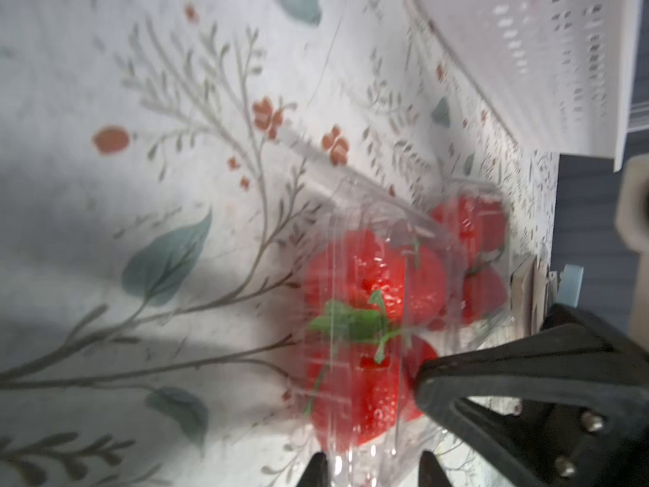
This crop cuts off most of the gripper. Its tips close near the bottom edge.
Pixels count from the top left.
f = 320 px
left-right and up-down from the gripper's centerline to the white perforated basket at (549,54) ... 11 cm right, then 12 cm up
forward reach from the gripper tips to the white perforated basket ... 18 cm
